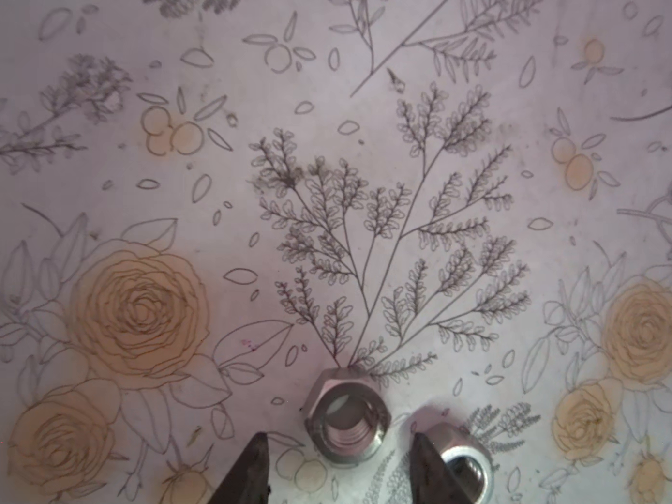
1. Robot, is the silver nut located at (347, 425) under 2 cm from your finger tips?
yes
